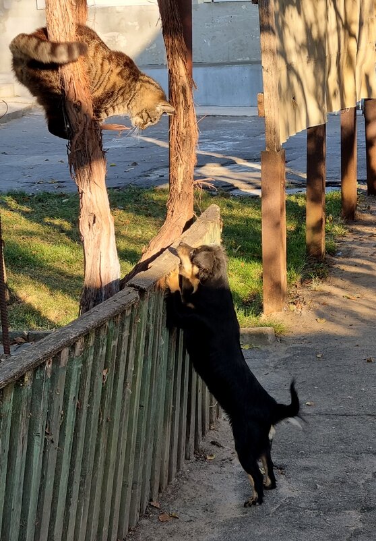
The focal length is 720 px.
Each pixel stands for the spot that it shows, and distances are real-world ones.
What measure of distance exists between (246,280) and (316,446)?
126 inches

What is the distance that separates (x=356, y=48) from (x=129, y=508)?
7051 millimetres

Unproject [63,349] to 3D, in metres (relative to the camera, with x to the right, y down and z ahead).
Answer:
(-0.46, 0.29, 2.69)

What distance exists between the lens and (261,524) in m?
3.69

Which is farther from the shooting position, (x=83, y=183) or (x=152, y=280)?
(x=83, y=183)

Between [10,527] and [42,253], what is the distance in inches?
238

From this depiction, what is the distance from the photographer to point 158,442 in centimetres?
380

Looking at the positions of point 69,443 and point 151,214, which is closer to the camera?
point 69,443

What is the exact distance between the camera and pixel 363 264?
27.0 ft

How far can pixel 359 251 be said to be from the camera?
866 cm

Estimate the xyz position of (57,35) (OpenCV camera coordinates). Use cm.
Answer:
(-76, -137, 420)

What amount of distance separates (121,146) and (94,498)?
13.6 meters

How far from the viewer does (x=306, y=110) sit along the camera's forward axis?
7.21 meters

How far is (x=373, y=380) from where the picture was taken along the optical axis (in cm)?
538

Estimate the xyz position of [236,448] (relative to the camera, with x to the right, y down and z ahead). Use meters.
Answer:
(0.26, 0.96, 3.90)

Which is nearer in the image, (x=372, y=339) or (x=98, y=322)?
(x=98, y=322)

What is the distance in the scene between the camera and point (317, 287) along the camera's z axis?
24.3ft

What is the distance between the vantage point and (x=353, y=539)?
3516 millimetres

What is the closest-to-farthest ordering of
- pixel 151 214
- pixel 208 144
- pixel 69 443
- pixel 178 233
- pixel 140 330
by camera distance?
pixel 69 443 → pixel 140 330 → pixel 178 233 → pixel 151 214 → pixel 208 144

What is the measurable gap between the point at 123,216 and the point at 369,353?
499 centimetres

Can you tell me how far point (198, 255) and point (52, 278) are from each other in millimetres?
3825

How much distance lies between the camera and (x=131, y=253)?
27.1 feet

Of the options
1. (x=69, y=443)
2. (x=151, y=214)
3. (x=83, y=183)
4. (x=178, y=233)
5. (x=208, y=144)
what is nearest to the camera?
(x=69, y=443)
